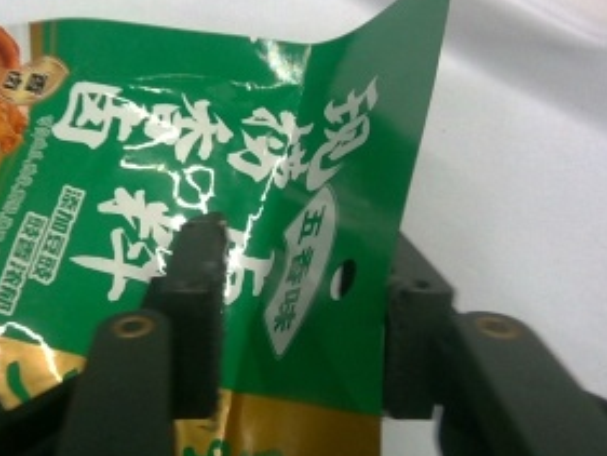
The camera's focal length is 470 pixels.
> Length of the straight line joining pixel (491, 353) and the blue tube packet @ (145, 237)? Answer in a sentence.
I can't spot any blue tube packet.
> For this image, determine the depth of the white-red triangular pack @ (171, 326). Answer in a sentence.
I can't find the white-red triangular pack in this picture.
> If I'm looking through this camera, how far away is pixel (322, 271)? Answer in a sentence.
I'd estimate 86mm.
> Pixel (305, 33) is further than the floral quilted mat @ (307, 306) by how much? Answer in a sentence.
I can't answer that: there isn't a floral quilted mat in the photo.
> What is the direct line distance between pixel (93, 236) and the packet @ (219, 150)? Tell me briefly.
Close to 41mm.
